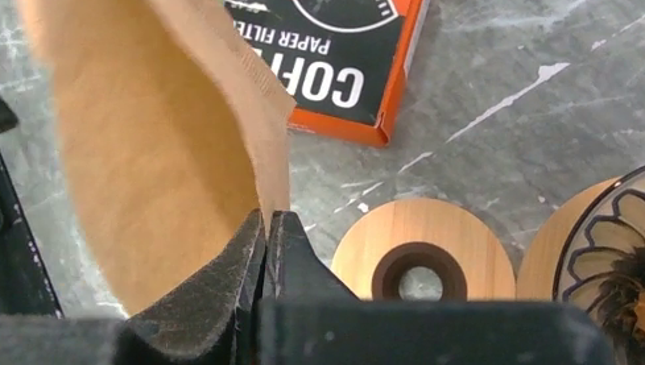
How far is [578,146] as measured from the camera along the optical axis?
0.40 meters

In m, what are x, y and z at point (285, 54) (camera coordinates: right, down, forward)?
(-0.026, -0.090, 0.398)

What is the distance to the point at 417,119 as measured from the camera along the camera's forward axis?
0.42 meters

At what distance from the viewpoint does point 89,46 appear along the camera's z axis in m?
0.14

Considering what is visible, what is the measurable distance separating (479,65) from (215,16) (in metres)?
0.31

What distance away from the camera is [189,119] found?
14.5cm

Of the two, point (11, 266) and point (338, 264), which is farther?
point (11, 266)

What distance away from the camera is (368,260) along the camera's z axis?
0.39m

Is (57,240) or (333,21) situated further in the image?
(57,240)

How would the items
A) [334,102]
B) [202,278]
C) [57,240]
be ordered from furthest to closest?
[57,240]
[334,102]
[202,278]

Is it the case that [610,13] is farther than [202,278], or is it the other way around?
[610,13]

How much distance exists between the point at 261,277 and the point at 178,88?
6.3 centimetres

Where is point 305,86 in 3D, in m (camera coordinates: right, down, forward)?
(-0.012, -0.067, 0.392)

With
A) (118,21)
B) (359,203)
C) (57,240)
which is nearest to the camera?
(118,21)

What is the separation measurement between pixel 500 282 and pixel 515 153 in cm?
9.4

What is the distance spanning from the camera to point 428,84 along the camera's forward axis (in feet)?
1.40

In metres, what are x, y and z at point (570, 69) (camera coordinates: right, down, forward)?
(0.174, -0.080, 0.406)

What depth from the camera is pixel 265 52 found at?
40.2cm

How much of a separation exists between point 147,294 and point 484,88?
330 millimetres

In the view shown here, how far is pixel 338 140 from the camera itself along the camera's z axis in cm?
43.6

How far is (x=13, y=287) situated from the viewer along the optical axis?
476 millimetres

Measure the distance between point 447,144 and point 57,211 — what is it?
0.33 metres

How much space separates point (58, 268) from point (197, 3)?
15.59 inches
